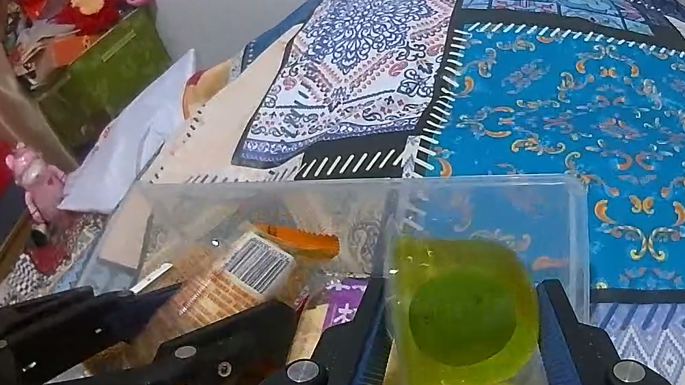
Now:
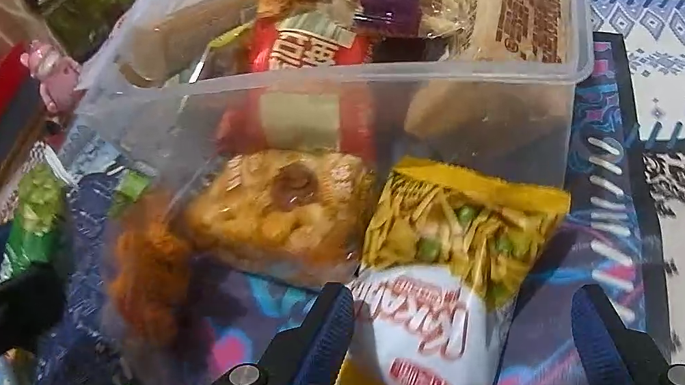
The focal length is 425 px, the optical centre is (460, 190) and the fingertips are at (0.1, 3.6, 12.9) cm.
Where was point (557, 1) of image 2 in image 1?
out of view
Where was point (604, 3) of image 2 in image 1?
[614, 332]
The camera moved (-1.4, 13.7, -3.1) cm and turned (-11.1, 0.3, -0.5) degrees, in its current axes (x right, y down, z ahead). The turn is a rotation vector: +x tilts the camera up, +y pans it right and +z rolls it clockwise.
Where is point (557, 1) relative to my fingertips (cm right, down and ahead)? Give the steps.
Match in image 1: out of view, so can't triangulate
Depth ~ 15.7 cm
Right of the camera ~ 4.0 cm
Down from the camera ~ -7.7 cm
Offset = (right, down, depth) - fingertips = (4.0, -7.7, 15.7) - (0.1, 3.6, 12.9) = (3.9, -11.3, 2.8) cm
Between the fingers? no
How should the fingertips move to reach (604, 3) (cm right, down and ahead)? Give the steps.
Match in image 1: (614, 332)
Lens distortion: too large to triangulate
Depth ~ 21.6 cm
Right of the camera ~ 8.3 cm
Down from the camera ~ -10.7 cm
Offset = (right, down, depth) - fingertips = (8.3, -10.7, 21.6) - (0.1, 3.6, 12.9) = (8.2, -14.3, 8.7) cm
Between the fingers? no
